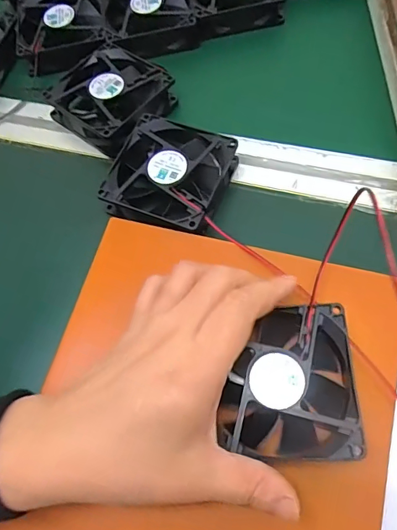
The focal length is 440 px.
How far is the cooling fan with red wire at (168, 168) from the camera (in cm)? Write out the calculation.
Endpoints: (113, 160), (224, 191)
True size ≈ 8.5 cm
Size in the image = √((224 − 113)² + (191 − 160)²) = 115 px
Depth = focal length × true size ÷ size in the image = 440 × 8.5 ÷ 115 = 32.5 cm
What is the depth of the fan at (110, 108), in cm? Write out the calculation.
Endpoints: (71, 132), (156, 64)
True size ≈ 9.0 cm
Size in the image = √((156 − 71)² + (132 − 64)²) = 109 px
Depth = focal length × true size ÷ size in the image = 440 × 9.0 ÷ 109 = 36.3 cm
